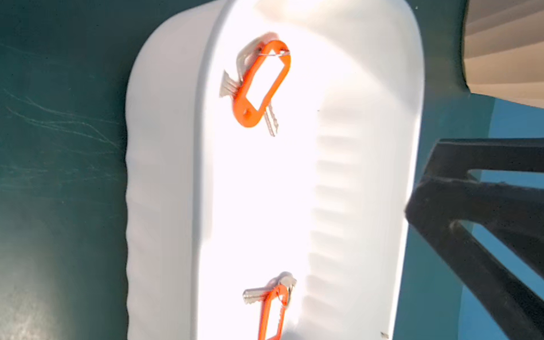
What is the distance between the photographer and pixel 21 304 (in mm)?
137

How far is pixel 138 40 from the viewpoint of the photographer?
0.498 feet

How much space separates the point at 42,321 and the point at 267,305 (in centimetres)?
14.2

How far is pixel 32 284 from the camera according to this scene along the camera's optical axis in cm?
13.9

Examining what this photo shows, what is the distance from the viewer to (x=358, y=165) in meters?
0.24

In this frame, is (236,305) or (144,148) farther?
(236,305)

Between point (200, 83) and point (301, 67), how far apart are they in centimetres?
13.5

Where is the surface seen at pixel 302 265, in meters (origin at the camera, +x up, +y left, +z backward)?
(-0.061, -0.018, -0.280)

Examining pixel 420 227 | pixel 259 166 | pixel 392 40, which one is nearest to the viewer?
pixel 420 227

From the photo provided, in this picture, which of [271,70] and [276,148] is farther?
[276,148]

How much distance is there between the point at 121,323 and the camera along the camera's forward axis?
0.575ft

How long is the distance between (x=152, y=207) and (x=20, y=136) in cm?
5.3

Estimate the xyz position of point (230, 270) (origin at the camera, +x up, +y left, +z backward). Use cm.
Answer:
(-5.3, 2.6, -22.3)

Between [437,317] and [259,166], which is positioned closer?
[259,166]

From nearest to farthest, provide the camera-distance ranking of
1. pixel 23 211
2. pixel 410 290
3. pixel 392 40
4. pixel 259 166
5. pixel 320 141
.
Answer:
pixel 23 211, pixel 392 40, pixel 259 166, pixel 320 141, pixel 410 290

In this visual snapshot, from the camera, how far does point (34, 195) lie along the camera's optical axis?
5.20 inches

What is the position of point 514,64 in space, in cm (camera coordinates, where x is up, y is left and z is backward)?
(10.6, -24.6, -44.2)

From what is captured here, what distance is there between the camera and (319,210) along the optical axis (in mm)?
267

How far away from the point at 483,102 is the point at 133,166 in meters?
0.54

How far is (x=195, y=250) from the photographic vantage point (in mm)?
110

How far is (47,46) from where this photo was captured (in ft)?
0.41
